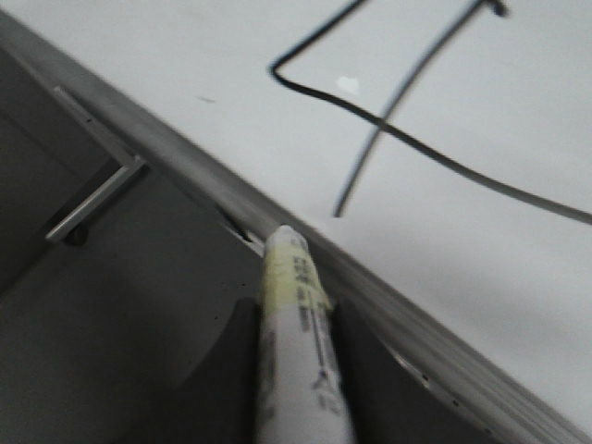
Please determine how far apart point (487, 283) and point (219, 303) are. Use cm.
~107.2 cm

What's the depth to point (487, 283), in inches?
~6.2 in

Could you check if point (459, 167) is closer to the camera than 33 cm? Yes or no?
yes

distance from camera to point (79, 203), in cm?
~121.9 cm

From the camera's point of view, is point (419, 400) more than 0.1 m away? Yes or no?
no

